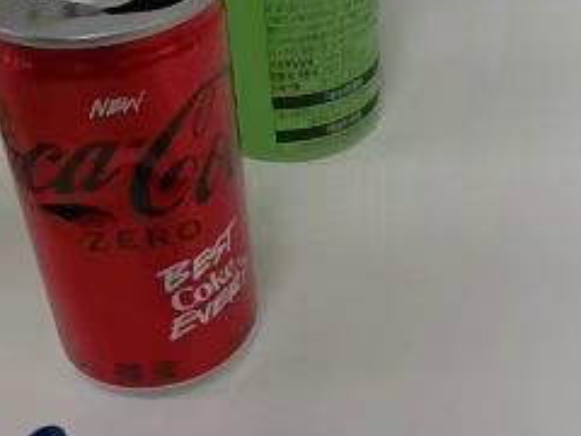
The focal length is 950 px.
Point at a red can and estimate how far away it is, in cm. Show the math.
Location: (110, 95)
Edge pixels: (18, 187), (236, 131)
Size in the image = √((236 − 18)² + (187 − 131)²) = 225 px
Real size ≈ 4.9 cm
Depth = focal length × real size / size in the image = 950 × 4.9 / 225 = 20.7 cm
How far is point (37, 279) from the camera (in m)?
0.277
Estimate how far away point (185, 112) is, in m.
0.199
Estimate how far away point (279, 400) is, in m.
0.243
